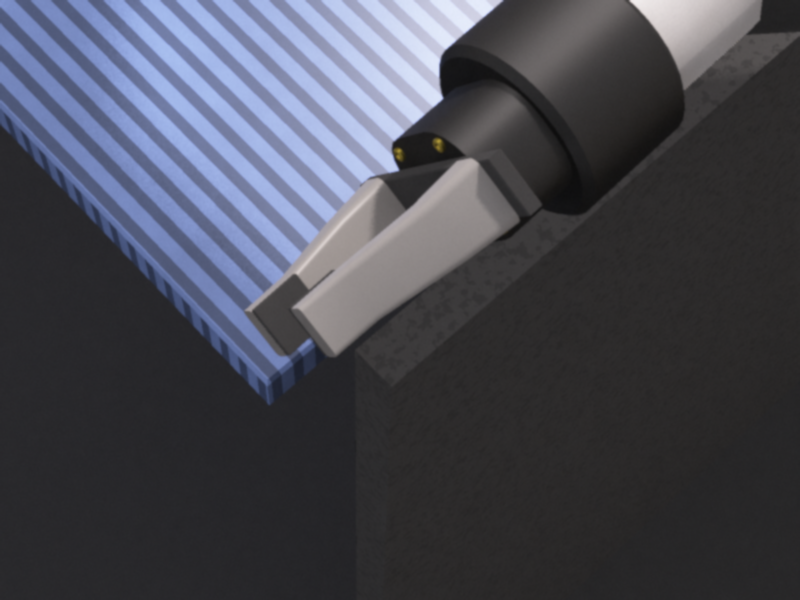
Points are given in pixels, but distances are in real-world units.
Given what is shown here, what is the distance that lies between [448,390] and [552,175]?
17.4 cm

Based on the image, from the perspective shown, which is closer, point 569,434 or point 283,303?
point 283,303

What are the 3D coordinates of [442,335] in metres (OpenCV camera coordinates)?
(0.016, 0.013, 0.755)

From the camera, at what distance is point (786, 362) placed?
1.484 meters

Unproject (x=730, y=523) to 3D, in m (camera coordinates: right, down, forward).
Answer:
(0.258, 0.174, 1.571)

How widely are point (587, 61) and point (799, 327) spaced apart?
0.783 m

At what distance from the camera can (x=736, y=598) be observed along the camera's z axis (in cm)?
154.7

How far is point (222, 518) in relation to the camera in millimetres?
1565

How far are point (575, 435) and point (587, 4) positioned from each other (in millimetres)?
455

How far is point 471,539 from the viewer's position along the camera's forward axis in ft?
3.553

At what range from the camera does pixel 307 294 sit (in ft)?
2.079

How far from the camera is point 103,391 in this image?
63.17 inches

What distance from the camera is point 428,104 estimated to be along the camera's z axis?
1.017 metres

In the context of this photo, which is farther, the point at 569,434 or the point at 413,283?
the point at 569,434

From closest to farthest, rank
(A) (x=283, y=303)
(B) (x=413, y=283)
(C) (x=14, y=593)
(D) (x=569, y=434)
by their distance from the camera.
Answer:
(B) (x=413, y=283) < (A) (x=283, y=303) < (D) (x=569, y=434) < (C) (x=14, y=593)

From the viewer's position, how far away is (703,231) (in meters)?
0.945

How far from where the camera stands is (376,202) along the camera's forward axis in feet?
2.289

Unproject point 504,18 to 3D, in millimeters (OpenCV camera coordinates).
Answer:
(35, -94, 669)

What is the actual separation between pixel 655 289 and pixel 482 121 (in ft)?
1.078

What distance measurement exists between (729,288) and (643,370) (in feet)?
0.217

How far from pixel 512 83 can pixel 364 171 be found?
351mm

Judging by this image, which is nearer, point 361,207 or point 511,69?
point 511,69

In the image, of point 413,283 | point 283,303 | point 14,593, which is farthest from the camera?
point 14,593
